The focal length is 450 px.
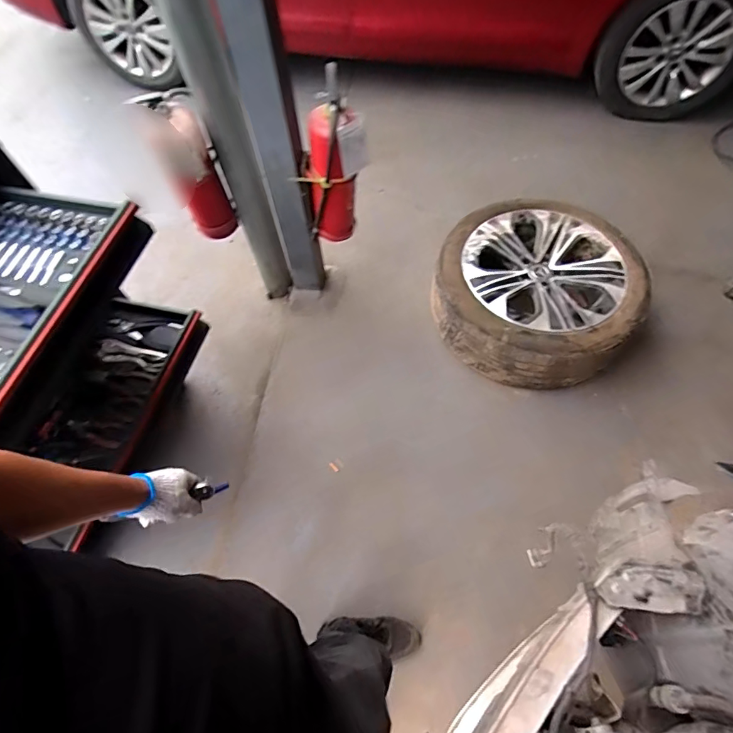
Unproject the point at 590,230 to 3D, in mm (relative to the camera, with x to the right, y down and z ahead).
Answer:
(745, -453, 1485)

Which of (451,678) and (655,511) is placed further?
(451,678)

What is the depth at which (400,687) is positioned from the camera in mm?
1132

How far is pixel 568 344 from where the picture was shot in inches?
49.84

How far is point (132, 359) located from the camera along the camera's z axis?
1018 mm

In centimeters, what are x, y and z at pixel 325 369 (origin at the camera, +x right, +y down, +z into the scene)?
(-14.5, 1.2, 157.6)

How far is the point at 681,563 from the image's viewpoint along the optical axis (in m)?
0.673

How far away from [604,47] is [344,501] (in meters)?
2.144

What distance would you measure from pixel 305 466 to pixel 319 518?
170 mm

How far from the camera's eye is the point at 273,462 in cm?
139.9

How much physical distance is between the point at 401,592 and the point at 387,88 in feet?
6.588

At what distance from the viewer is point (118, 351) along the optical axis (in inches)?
40.60

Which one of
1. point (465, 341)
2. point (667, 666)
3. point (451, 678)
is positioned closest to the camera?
point (667, 666)

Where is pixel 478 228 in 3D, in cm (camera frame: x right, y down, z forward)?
(37.3, -45.8, 148.8)

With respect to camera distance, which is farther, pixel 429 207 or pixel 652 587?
pixel 429 207

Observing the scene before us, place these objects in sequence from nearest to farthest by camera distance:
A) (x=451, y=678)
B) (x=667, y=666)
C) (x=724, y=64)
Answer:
(x=667, y=666), (x=451, y=678), (x=724, y=64)

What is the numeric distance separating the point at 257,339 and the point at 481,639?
1.158 meters

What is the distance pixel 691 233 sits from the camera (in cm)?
171.8

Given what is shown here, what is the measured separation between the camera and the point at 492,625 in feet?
3.795

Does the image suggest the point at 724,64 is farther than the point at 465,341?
Yes

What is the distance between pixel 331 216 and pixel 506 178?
41.66 inches

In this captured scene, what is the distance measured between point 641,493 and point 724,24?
6.929 ft

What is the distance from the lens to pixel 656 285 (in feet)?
5.289
